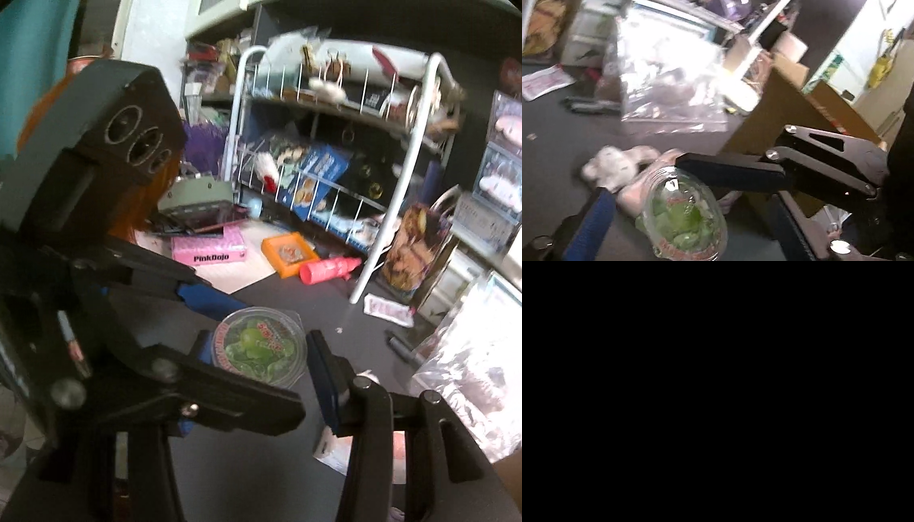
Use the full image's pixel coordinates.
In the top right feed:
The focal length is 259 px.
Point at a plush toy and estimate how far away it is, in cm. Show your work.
Pixel: (613, 166)
Endpoints: (604, 146), (633, 179)
Apparent span = √((633 - 604)² + (179 - 146)²) = 44 px
True span ≈ 4.5 cm
Distance from the camera = focal length · true span / apparent span = 259 · 4.5 / 44 = 26.5 cm
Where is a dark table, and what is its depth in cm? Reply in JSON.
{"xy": [522, 170], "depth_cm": 20.6}
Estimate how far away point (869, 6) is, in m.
1.125
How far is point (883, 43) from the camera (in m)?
1.653
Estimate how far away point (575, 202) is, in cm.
21.6
